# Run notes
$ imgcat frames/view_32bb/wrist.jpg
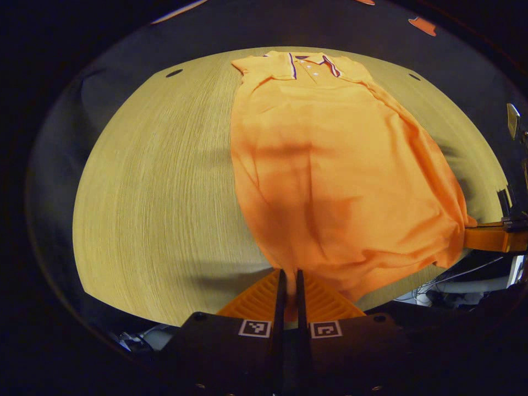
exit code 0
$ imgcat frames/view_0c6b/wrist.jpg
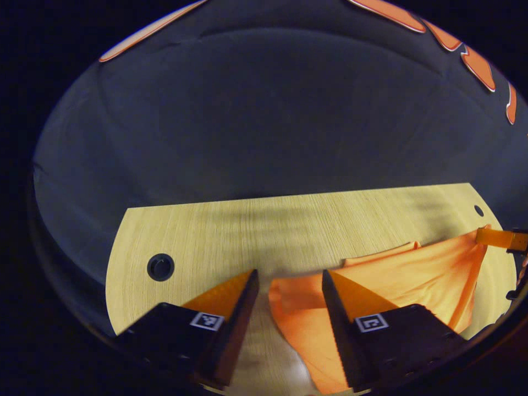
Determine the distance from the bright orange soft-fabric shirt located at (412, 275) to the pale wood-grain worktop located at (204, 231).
0.372 m
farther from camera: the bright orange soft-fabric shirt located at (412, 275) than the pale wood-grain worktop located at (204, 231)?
no
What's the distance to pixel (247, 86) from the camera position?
0.155 m
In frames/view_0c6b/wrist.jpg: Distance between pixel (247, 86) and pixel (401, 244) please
0.367 m
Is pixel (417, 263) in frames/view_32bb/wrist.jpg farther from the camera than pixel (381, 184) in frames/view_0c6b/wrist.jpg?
no
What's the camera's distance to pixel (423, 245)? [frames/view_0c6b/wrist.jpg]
0.222 m
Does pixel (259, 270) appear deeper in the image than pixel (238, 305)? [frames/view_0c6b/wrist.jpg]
yes
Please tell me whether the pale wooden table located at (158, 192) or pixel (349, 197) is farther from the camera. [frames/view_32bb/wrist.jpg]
the pale wooden table located at (158, 192)
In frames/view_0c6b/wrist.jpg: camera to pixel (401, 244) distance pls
0.237 m
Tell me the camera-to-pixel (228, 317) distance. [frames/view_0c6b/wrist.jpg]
0.075 m
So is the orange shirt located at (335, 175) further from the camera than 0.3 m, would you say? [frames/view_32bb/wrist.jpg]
no
